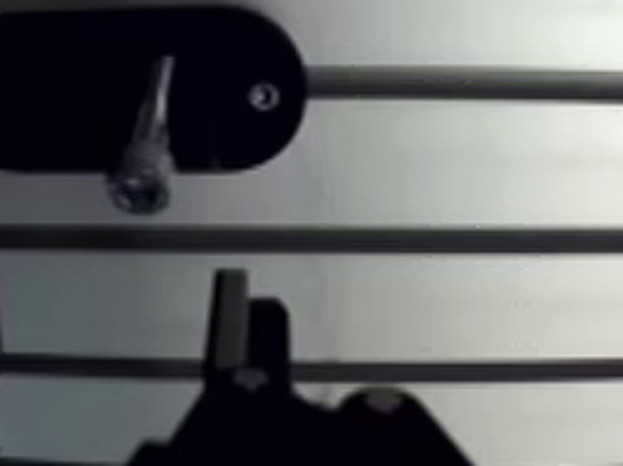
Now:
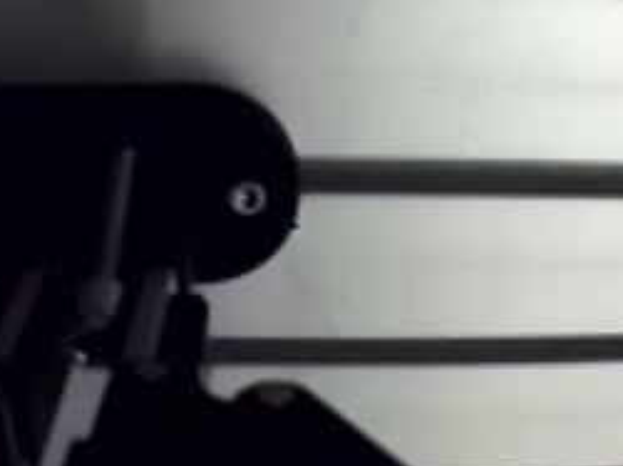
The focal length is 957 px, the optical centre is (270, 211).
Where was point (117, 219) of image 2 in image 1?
[154, 108]
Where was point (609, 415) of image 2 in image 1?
[589, 306]
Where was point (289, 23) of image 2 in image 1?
out of view
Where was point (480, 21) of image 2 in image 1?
out of view
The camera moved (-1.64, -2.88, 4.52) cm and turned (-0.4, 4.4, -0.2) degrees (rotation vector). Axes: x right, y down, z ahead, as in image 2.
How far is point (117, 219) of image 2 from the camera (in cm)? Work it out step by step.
Match in image 1: (154, 108)
Lens distortion: small
Corrected for the turn = (154, 108) rotated by (0.4, -4.4, 0.2) degrees = (79, 99)
Parallax in y = 99 − 219 = -120 px
Pixels from centre = 99 − 211 = -112 px
Depth = (focal length × move down − pixels from centre × move ahead) ÷ parallax = (957 × (-2.88) − (-112) × 4.52) ÷ (-120) = (-2756.16 − (-506.24)) ÷ (-120) = -2249.92 ÷ (-120) = 18.7 cm
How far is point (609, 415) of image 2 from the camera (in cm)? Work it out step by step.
Match in image 1: (589, 306)
Lens distortion: too large to triangulate
Depth ≈ 25.0 cm
